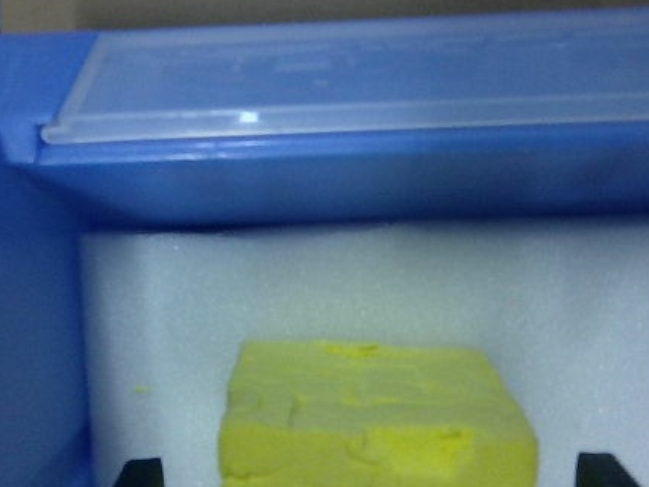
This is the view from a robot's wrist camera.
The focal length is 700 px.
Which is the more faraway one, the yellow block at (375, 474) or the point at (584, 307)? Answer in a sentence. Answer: The point at (584, 307) is more distant.
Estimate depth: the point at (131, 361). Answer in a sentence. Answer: The point at (131, 361) sits about 191mm away.
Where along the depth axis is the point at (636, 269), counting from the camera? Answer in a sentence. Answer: I'd say 184mm.
